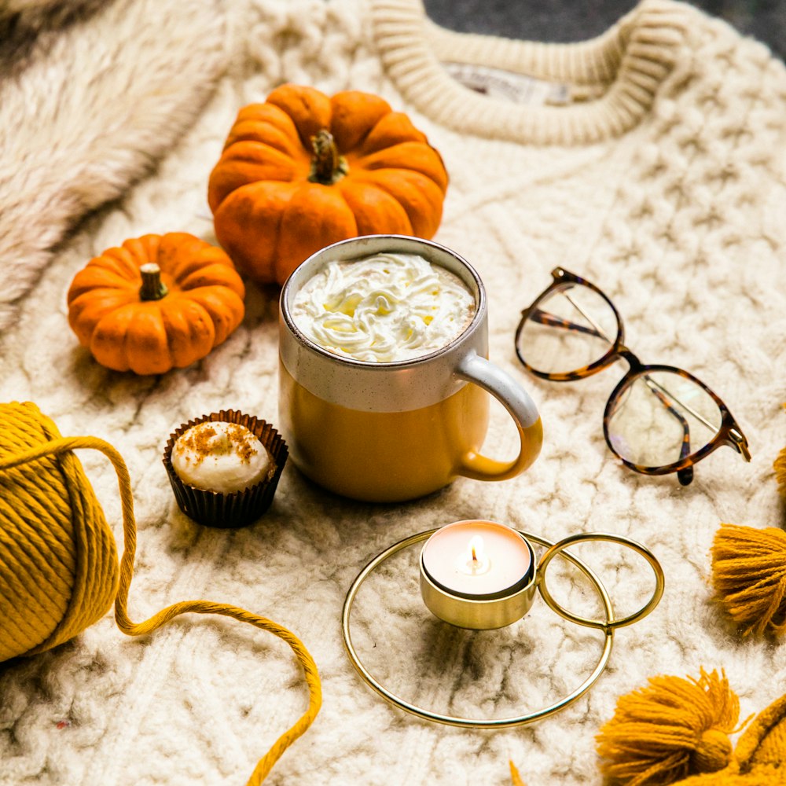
In real life, the large orange pumpkin @ (321, 179) is about 11cm long.
The width of the brown paper cupcake liner is 5cm.
The straight-line distance between the brown paper cupcake liner @ (234, 501) and the ceramic mug @ (394, 398) is 8cm.
Based on the photo, the length of the gold ring candle holder is estimated at 12cm.
To grasp the ceramic mug, the gripper must open about 11cm.
The range from the camera to the gold ring candle holder is 56cm.
